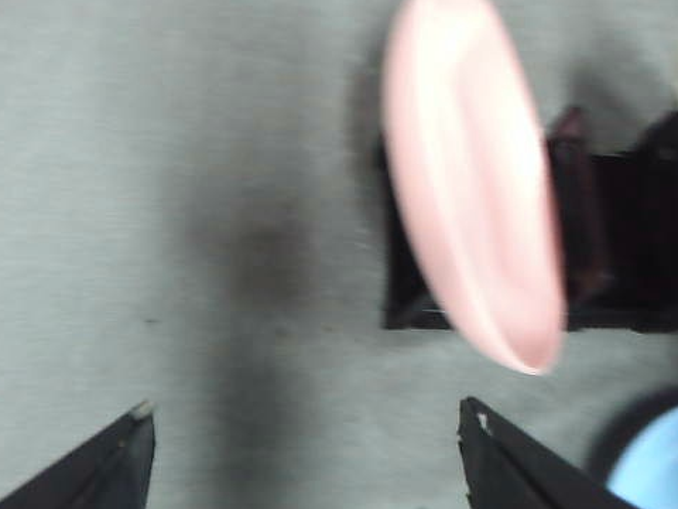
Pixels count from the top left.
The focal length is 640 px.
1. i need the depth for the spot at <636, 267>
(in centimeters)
40.2 cm
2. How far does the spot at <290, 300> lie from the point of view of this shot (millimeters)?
376 mm
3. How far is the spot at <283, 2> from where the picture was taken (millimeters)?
452 mm
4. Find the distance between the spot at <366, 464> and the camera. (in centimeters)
35.1 cm
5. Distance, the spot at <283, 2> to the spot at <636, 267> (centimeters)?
29.2 cm
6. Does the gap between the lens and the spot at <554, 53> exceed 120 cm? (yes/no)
no
